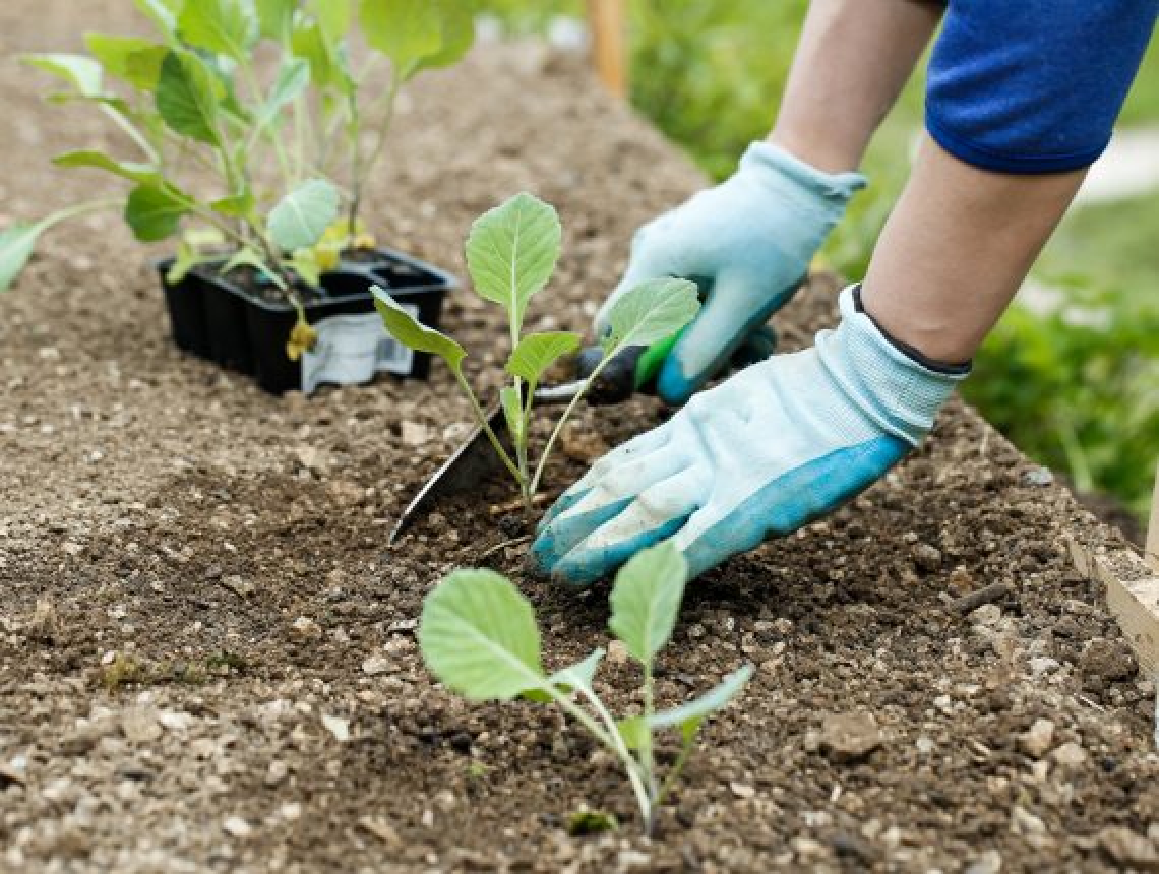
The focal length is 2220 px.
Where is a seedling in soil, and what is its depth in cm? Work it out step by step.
Pixel: (513, 665)
Edges: (423, 604), (716, 710)
Size in the image = √((716 - 423)² + (710 - 604)²) = 312 px
Actual size ≈ 12.5 cm
Depth = focal length · actual size / size in the image = 2220 · 12.5 / 312 = 88.9 cm
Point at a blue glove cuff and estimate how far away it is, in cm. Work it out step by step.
Pixel: (883, 375)
Edges: (834, 330), (932, 421)
Size in the image = √((932 - 834)² + (421 - 330)²) = 134 px
Actual size ≈ 6.2 cm
Depth = focal length · actual size / size in the image = 2220 · 6.2 / 134 = 102.7 cm
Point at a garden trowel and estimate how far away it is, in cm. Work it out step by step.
Pixel: (598, 393)
Edges: (391, 535), (769, 328)
Size in the image = √((769 - 391)² + (535 - 328)²) = 431 px
Actual size ≈ 22.5 cm
Depth = focal length · actual size / size in the image = 2220 · 22.5 / 431 = 115.9 cm
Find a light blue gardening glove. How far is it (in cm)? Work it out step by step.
Pixel: (751, 456)
Edges: (535, 562), (966, 366)
Size in the image = √((966 - 535)² + (562 - 366)²) = 473 px
Actual size ≈ 22.2 cm
Depth = focal length · actual size / size in the image = 2220 · 22.2 / 473 = 104.2 cm
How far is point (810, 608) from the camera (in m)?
1.070
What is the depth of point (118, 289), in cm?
144.2
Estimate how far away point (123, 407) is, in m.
1.242
